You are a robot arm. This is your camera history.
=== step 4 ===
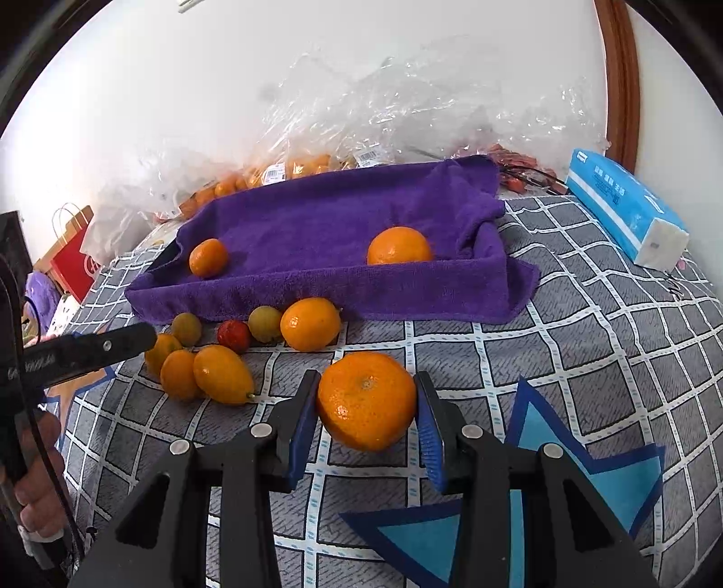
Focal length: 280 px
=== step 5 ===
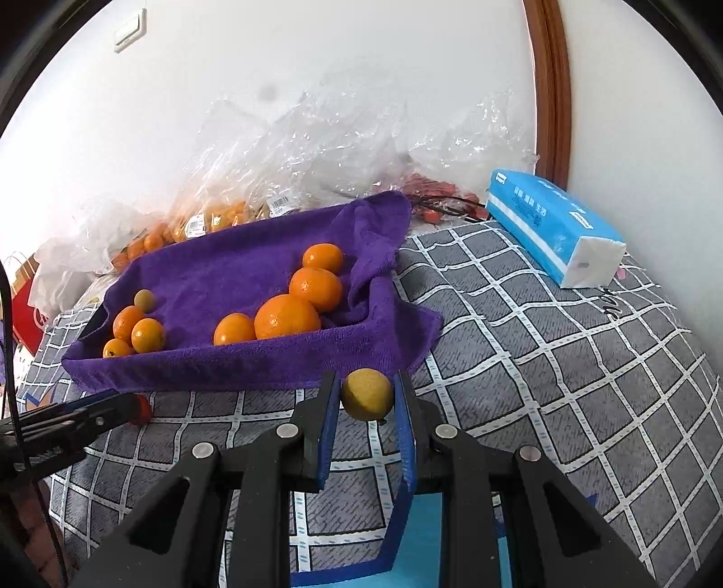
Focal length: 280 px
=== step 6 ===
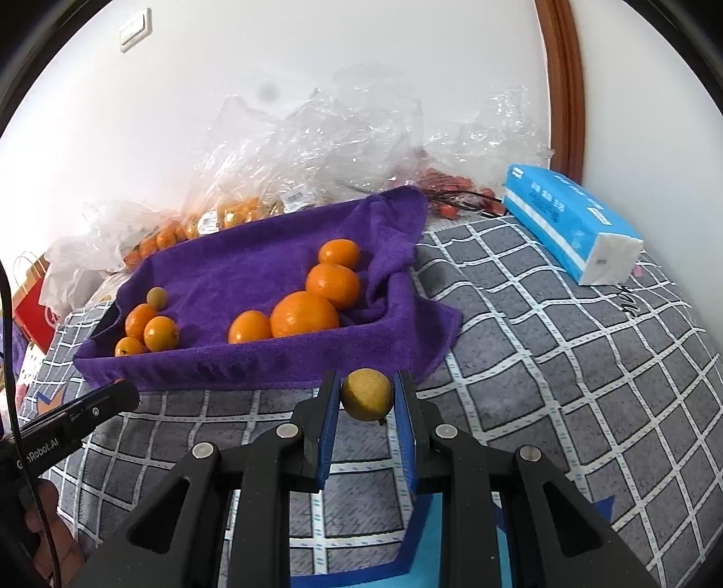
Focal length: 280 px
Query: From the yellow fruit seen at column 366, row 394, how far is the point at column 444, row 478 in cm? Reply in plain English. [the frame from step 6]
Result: I'd say 4.9 centimeters.
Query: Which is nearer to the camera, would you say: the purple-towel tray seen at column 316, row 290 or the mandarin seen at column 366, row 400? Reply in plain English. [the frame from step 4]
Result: The mandarin is closer to the camera.
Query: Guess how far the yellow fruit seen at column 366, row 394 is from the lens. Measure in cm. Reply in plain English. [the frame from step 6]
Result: Depth: 10.6 centimeters.
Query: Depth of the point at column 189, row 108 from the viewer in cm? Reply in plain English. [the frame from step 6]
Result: I'd estimate 33.1 centimeters.
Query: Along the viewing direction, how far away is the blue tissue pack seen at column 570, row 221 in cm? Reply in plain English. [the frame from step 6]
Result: Estimated at 18.5 centimeters.
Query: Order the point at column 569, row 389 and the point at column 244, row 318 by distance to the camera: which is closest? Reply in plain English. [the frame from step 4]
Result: The closer one is the point at column 569, row 389.
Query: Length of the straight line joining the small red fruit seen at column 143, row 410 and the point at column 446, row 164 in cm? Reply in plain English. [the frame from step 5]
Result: 46.0 centimeters or so.
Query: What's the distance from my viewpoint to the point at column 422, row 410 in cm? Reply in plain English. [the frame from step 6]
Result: It's 9.0 centimeters away.
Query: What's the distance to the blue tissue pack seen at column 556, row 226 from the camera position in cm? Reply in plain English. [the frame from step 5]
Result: The depth is 19.3 centimeters.
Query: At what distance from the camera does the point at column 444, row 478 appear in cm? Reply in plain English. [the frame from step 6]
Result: Estimated at 6.4 centimeters.
